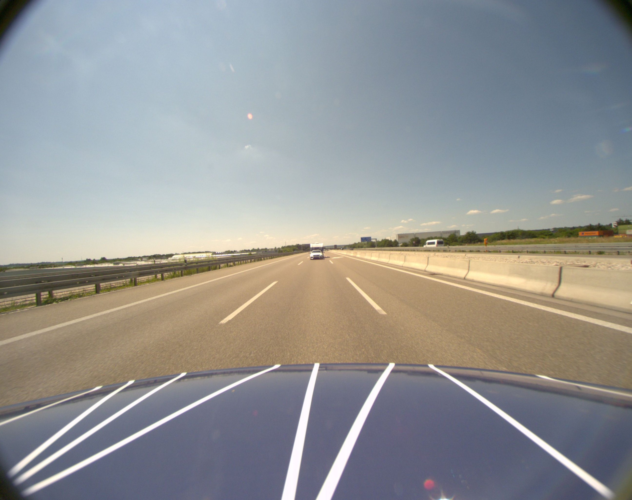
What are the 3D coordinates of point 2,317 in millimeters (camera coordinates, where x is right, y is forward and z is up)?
(-9642, 6788, -1983)

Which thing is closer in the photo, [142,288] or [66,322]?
[66,322]

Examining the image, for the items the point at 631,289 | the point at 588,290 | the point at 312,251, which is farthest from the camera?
the point at 312,251

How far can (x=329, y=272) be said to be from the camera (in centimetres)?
1480

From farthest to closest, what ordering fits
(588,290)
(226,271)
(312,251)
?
(312,251) → (226,271) → (588,290)

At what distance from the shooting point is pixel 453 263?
10.5m

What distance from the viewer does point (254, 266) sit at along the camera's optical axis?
77.7ft

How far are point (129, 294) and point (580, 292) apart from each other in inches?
590

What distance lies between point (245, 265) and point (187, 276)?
9020 mm

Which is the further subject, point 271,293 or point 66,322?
point 271,293

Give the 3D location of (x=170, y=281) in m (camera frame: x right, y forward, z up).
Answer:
(-9.12, 13.75, -1.77)

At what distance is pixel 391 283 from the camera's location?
9.80 m

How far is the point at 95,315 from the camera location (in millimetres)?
6365

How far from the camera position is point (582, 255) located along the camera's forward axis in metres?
20.8

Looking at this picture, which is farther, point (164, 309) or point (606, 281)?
point (164, 309)

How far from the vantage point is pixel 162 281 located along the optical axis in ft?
44.8

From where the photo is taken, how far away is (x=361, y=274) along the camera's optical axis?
1338 centimetres

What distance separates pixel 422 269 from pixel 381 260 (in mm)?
9101

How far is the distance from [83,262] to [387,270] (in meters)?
88.1

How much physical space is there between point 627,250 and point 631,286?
74.5 ft

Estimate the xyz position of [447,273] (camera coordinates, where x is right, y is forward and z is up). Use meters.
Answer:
(6.33, 10.83, -1.00)

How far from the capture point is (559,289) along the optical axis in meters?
5.81

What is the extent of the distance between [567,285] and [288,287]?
28.5 feet
